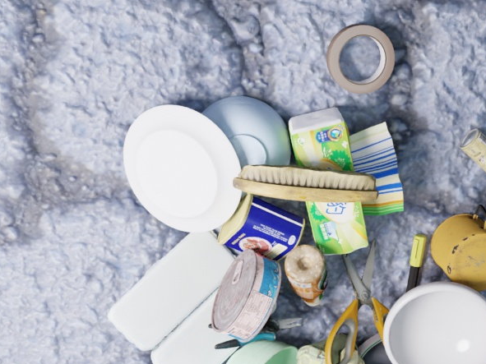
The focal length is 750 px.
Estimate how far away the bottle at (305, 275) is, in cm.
112.9
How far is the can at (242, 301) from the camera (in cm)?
109.9
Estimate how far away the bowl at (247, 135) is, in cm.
107.8
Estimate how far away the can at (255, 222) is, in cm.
110.9
